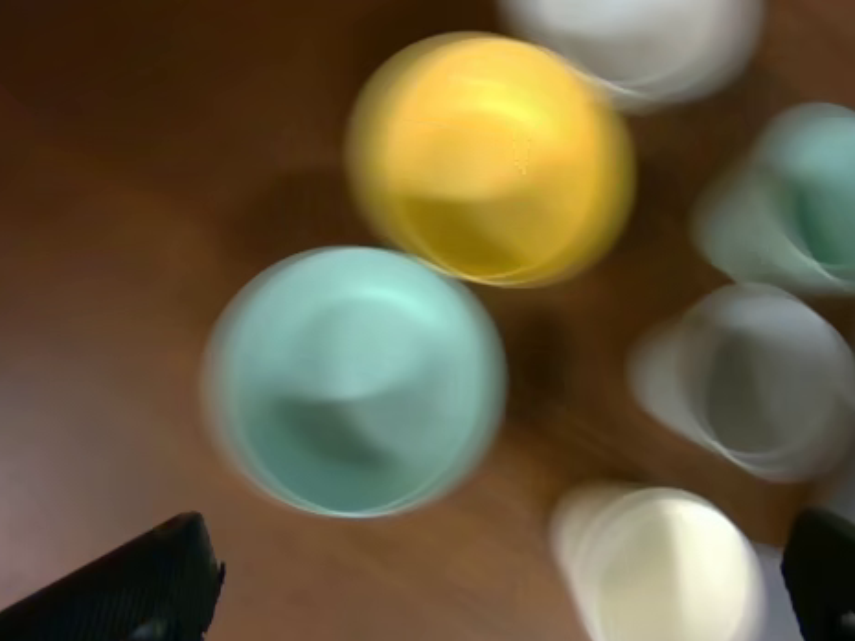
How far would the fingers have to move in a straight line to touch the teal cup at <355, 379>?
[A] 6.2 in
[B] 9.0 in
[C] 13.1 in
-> B
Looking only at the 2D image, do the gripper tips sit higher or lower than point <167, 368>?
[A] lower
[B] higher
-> A
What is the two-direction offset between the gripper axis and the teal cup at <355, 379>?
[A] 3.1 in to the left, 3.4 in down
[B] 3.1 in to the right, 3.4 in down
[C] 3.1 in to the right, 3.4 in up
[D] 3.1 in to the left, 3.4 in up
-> A
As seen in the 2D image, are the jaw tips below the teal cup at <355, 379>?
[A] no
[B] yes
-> B
